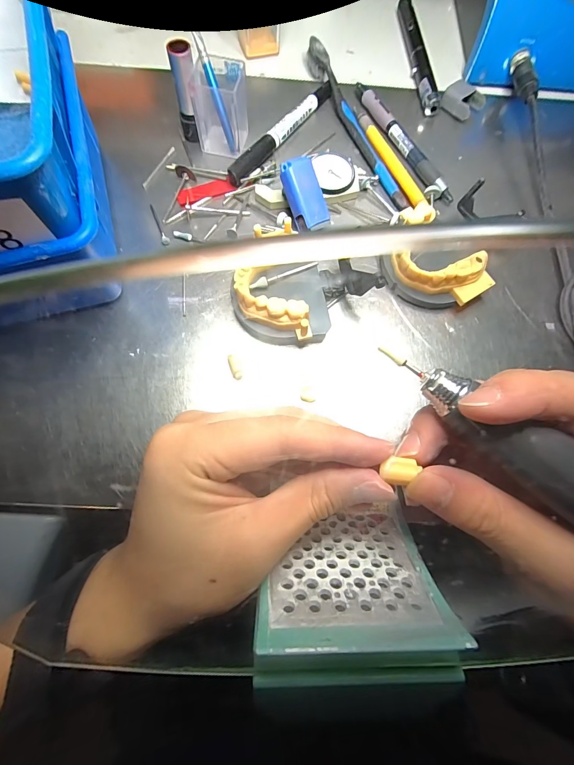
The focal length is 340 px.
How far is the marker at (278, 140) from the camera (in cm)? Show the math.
Edge pixels: (229, 181), (331, 90)
Real size across the view: about 11.1 cm
Size in the image = sqrt((331 - 229)^2 + (181 - 90)^2) = 137 px
Distance = focal length * real size / size in the image = 340 * 11.1 / 137 = 27.5 cm
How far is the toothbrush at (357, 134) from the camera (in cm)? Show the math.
Edge pixels: (309, 38), (401, 210)
Real size across the view: about 16.0 cm
Size in the image = sqrt((401 - 309)^2 + (210 - 38)^2) = 195 px
Distance = focal length * real size / size in the image = 340 * 16.0 / 195 = 27.9 cm
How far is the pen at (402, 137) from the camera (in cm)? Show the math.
Edge pixels: (357, 84), (450, 203)
Real size across the view: about 12.3 cm
Size in the image = sqrt((450 - 357)^2 + (203 - 84)^2) = 151 px
Distance = focal length * real size / size in the image = 340 * 12.3 / 151 = 27.7 cm
